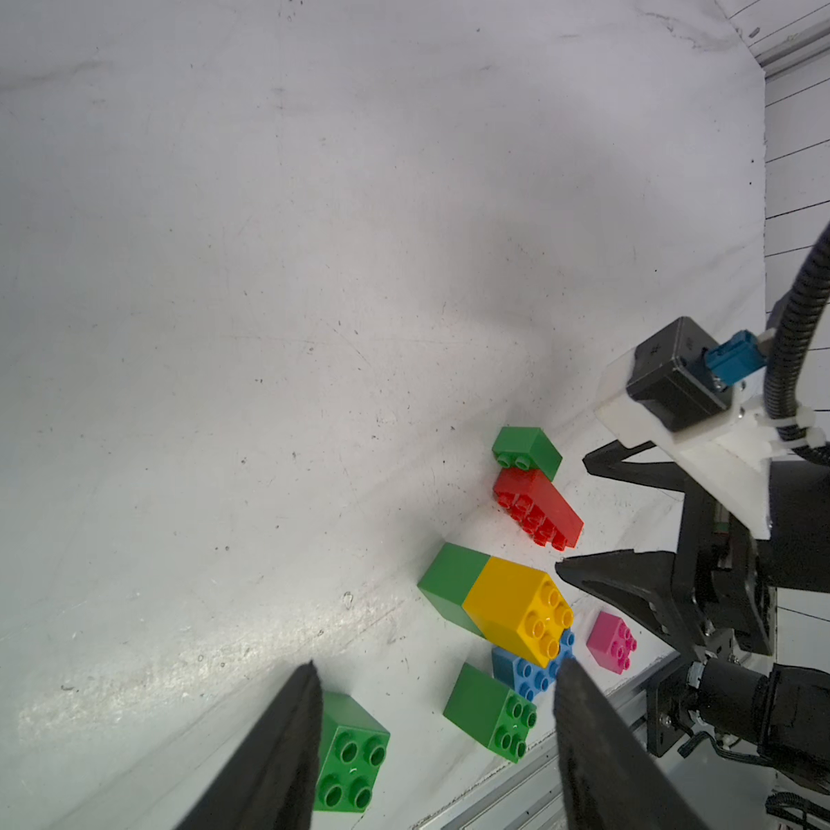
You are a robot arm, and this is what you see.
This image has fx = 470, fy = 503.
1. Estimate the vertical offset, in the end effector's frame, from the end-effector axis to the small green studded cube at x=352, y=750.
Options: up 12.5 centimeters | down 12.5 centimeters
down 12.5 centimeters
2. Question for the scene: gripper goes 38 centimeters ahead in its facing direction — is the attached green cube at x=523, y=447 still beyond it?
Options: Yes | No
No
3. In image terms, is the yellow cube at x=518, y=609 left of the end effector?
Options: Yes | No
No
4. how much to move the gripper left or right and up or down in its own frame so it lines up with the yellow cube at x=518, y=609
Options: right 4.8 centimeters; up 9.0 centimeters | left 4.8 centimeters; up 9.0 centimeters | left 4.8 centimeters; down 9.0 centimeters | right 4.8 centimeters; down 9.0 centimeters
right 4.8 centimeters; down 9.0 centimeters
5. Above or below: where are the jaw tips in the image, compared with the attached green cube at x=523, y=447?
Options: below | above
below
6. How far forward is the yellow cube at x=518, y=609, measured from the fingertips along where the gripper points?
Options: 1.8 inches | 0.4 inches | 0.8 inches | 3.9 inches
3.9 inches
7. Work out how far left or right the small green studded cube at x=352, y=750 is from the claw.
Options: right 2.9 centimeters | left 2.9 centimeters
left 2.9 centimeters
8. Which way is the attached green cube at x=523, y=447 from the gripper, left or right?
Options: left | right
right
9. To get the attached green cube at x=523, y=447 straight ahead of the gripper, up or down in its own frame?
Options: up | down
down
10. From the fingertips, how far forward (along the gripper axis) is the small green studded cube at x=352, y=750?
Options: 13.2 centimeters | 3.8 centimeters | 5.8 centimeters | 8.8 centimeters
5.8 centimeters
